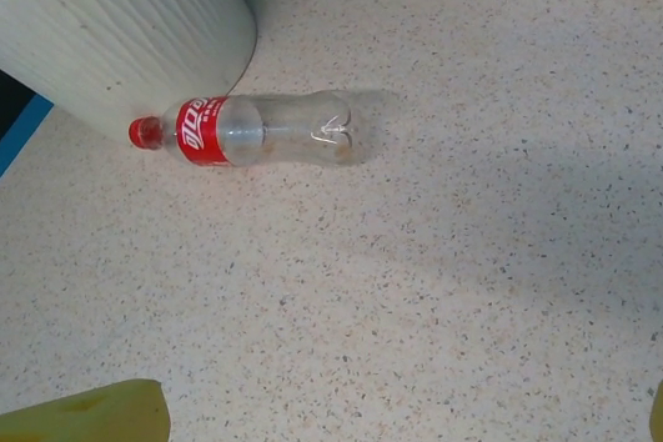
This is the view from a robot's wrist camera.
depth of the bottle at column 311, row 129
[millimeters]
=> 377 mm.
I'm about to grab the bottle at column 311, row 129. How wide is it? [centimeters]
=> 6 cm.
